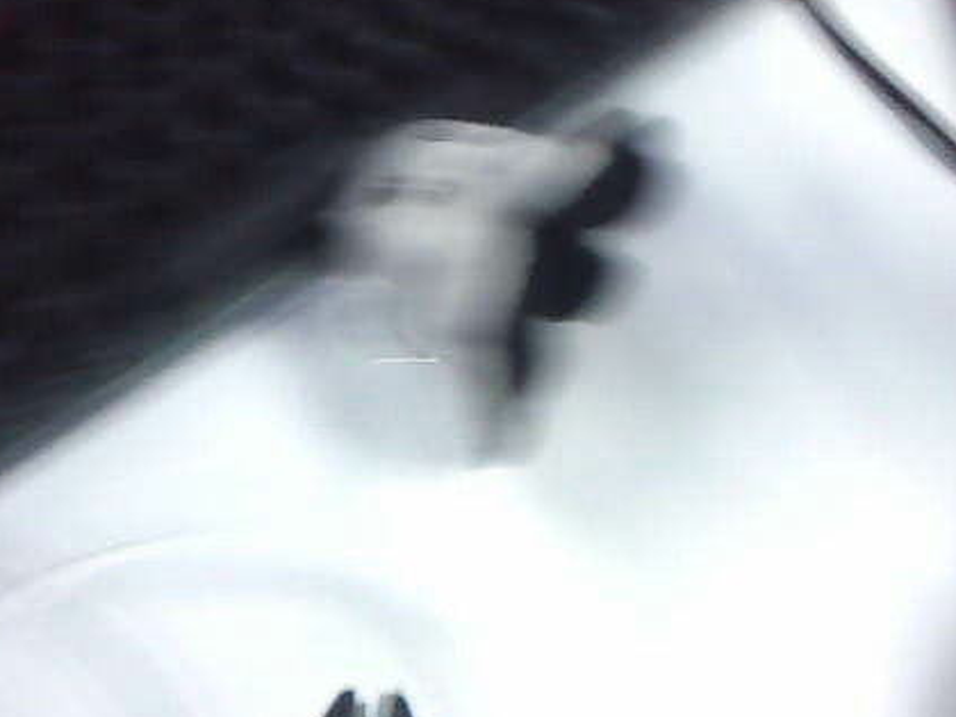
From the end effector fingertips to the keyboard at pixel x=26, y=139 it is 195mm.
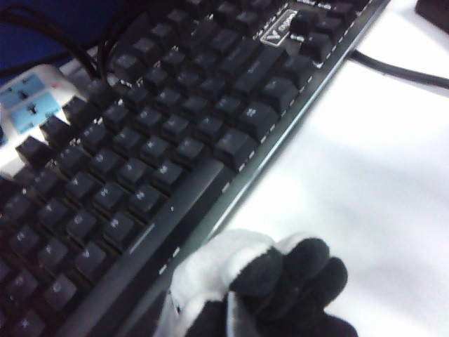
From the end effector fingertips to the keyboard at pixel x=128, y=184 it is 99mm.
